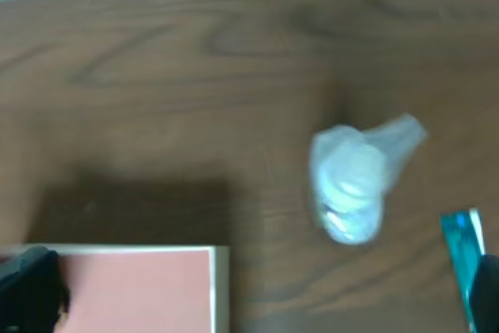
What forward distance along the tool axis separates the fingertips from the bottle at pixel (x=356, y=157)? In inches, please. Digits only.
6.8

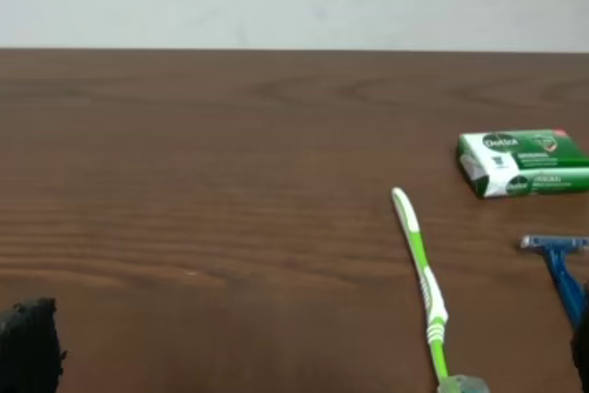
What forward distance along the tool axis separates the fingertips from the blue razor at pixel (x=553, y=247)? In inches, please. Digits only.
7.9

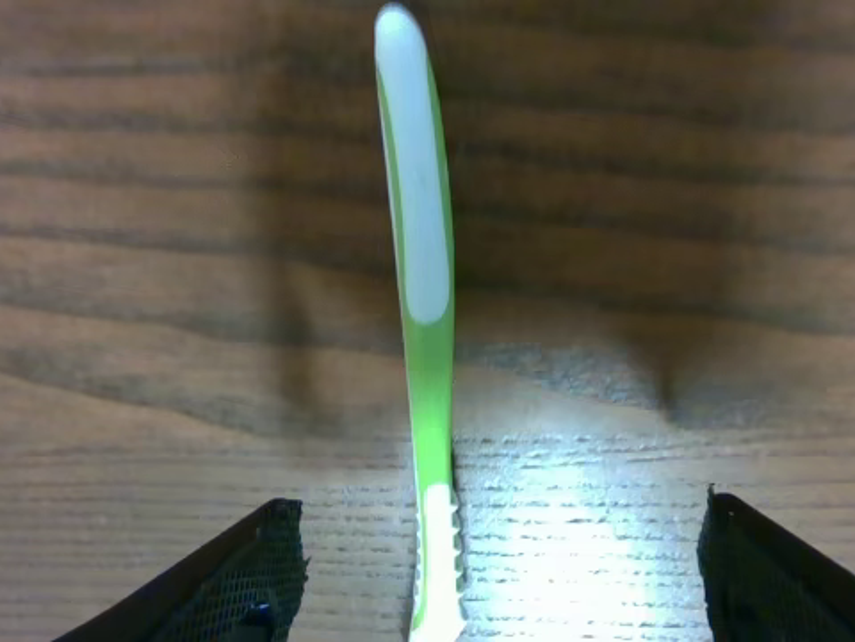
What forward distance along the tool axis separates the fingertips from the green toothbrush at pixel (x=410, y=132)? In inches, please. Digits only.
1.2

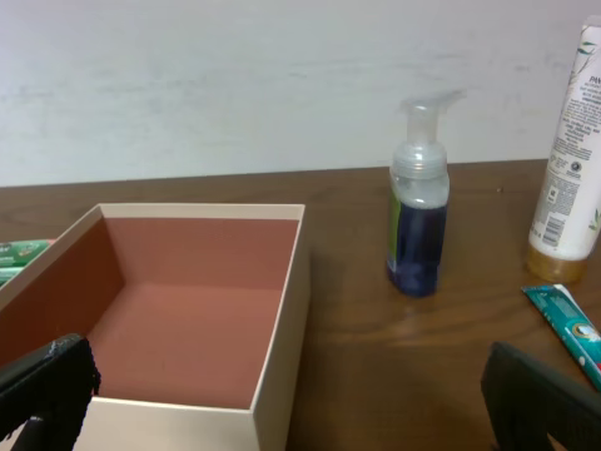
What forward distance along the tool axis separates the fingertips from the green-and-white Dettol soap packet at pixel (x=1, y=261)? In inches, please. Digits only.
11.2

